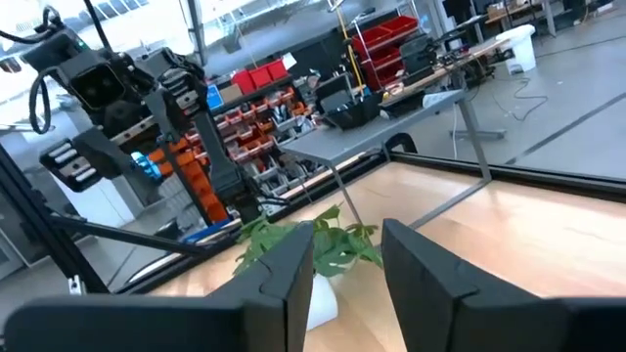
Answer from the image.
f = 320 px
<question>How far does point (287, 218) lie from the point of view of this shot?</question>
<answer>Around 729 mm.</answer>
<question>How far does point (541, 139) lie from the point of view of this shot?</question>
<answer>Around 2326 mm.</answer>
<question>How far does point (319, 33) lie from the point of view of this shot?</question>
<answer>Around 4312 mm.</answer>
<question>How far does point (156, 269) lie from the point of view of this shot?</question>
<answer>Around 742 mm.</answer>
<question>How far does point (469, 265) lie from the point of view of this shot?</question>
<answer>Around 71 mm.</answer>
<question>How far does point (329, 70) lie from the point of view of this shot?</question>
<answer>Around 4391 mm.</answer>
